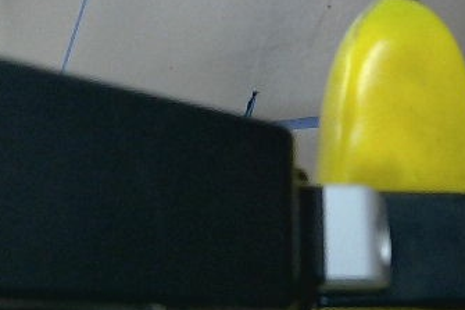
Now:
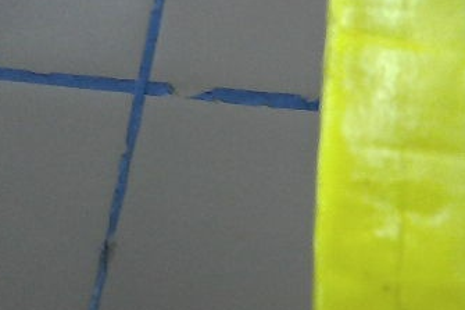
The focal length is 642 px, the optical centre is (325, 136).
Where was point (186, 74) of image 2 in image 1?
out of view
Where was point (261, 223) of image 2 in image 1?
out of view
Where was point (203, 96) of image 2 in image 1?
out of view
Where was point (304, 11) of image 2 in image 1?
out of view
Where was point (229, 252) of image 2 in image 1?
out of view
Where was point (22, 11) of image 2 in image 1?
out of view
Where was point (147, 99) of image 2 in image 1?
out of view
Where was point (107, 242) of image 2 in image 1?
out of view
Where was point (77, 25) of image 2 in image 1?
out of view
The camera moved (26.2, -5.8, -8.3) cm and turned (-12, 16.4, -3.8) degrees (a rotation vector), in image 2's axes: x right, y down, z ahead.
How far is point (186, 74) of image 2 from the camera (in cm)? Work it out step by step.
Match in image 1: out of view, so can't triangulate
Estimated depth: about 44.1 cm
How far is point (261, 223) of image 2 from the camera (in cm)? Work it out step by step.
Match in image 1: out of view, so can't triangulate
Estimated depth: about 39.7 cm
